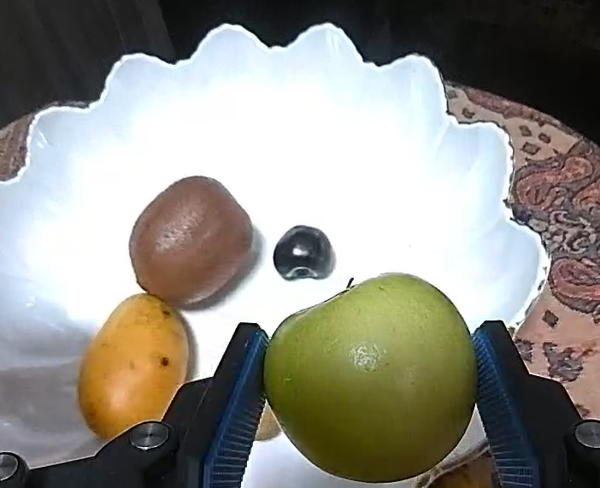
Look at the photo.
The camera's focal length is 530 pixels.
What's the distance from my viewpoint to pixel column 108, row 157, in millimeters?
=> approx. 301 mm
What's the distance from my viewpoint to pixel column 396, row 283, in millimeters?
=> approx. 111 mm
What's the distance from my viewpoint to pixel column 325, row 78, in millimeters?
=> approx. 288 mm
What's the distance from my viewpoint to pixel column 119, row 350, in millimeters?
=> approx. 226 mm
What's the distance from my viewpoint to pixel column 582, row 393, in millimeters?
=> approx. 217 mm
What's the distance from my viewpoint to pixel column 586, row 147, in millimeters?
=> approx. 299 mm
